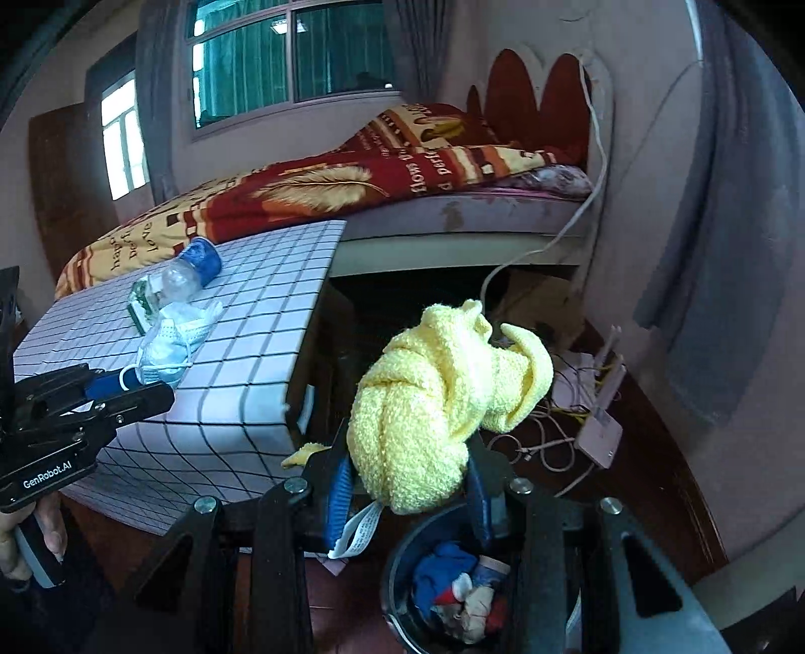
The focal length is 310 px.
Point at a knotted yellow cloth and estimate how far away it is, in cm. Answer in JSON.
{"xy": [437, 382], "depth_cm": 8.8}
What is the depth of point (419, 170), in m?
0.643
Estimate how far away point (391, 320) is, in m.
1.078
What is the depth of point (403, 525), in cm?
53.7
